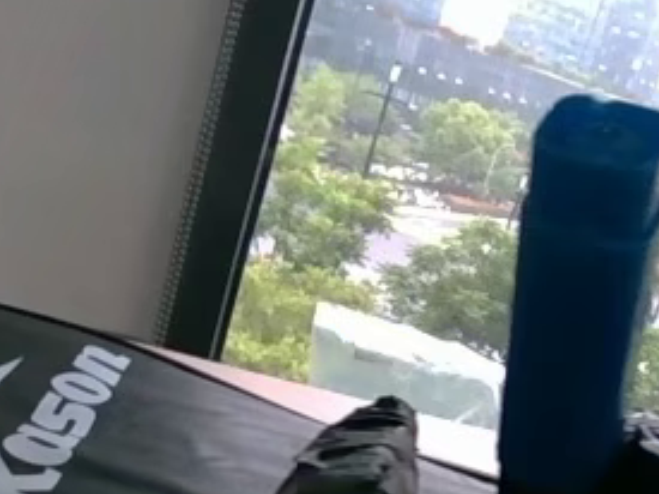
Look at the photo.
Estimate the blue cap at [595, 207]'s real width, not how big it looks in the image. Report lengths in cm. 1.1 centimeters
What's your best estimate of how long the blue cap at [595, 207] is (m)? 0.035 meters
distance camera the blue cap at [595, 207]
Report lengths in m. 0.075 meters
